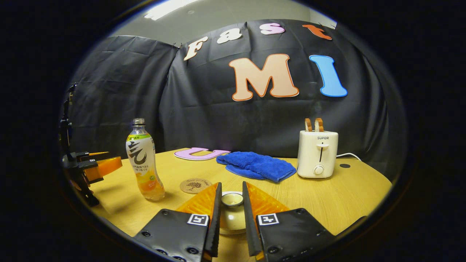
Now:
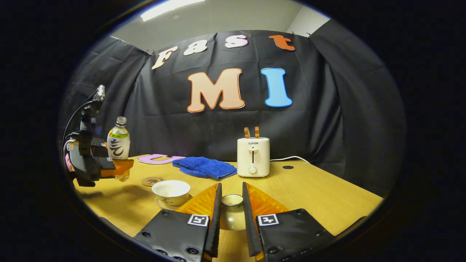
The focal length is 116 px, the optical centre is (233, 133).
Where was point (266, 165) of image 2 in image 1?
[332, 164]
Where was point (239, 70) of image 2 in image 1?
[286, 56]
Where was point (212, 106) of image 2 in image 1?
[261, 94]
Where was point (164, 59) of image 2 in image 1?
[195, 50]
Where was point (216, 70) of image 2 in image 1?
[259, 56]
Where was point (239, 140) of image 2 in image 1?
[302, 134]
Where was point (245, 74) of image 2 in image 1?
[294, 60]
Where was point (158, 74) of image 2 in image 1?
[193, 64]
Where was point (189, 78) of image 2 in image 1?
[230, 64]
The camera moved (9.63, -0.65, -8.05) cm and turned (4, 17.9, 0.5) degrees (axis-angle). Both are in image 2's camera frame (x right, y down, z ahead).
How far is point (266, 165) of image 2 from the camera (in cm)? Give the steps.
Same point in image 1: (332, 164)
Lens distortion: too large to triangulate
Depth ≈ 42.2 cm
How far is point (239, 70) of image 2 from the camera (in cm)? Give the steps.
Same point in image 1: (286, 56)
Lens distortion: too large to triangulate
Depth ≈ 67.1 cm
